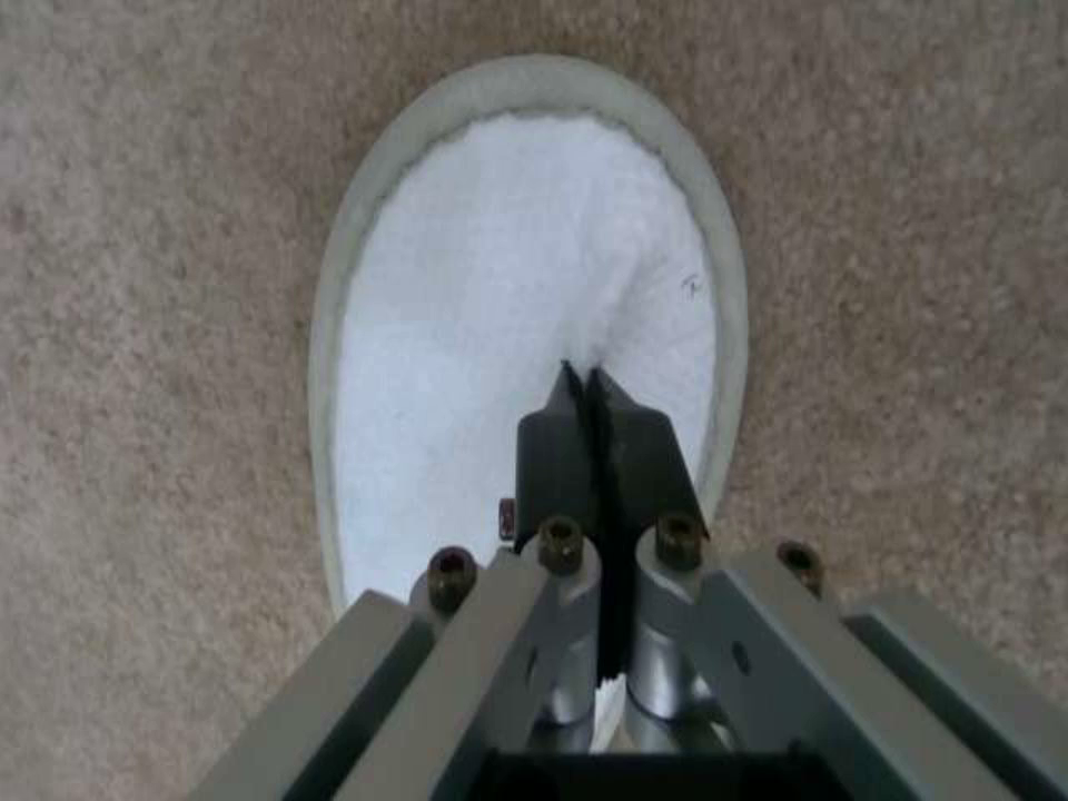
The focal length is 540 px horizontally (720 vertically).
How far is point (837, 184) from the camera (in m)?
0.110
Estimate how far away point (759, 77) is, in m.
0.107
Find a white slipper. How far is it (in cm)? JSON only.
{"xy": [532, 220], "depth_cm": 13.2}
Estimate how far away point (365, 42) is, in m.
0.126
